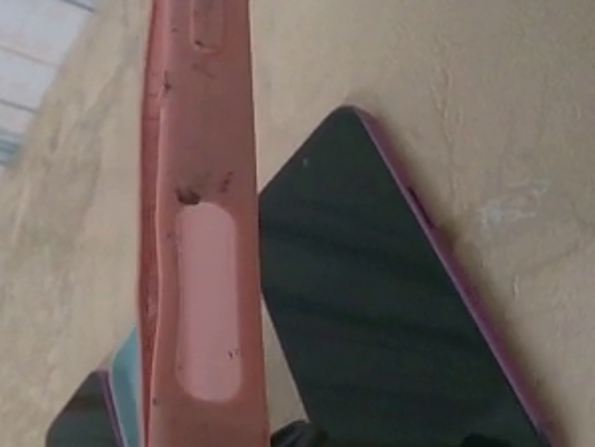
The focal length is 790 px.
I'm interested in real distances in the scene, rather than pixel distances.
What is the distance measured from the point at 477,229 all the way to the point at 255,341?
0.592 feet

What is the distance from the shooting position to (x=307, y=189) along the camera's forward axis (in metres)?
0.288

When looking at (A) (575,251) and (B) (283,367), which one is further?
(B) (283,367)

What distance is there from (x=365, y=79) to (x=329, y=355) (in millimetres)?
100

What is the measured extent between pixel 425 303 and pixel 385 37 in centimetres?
10.2

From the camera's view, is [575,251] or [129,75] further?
[129,75]

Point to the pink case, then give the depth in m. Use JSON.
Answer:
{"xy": [207, 241], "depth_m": 0.076}

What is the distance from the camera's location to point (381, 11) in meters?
0.292

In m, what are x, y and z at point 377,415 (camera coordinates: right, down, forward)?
(0.025, 0.060, 0.248)

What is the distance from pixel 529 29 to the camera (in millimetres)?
243

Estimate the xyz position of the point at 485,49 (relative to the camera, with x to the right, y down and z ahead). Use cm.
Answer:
(5.8, -5.4, 25.4)

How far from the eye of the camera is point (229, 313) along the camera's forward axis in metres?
0.073

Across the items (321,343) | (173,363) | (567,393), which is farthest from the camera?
(321,343)

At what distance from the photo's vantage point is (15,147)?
542mm

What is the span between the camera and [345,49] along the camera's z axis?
30.3 cm

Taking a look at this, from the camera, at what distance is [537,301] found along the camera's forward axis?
0.224 meters

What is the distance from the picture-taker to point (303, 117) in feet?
1.028

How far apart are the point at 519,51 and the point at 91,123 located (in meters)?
0.282
